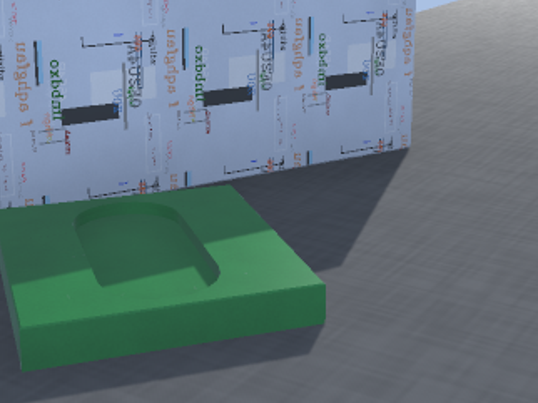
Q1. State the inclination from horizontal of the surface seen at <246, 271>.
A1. about 0°

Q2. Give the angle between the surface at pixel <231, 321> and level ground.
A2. about 90°

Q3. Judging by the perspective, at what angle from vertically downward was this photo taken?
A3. about 71°

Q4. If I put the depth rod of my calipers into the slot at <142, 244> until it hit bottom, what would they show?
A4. about 0.005 m

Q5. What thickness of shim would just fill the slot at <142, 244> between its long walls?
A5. about 0.036 m

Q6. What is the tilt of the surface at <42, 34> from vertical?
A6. about 0°

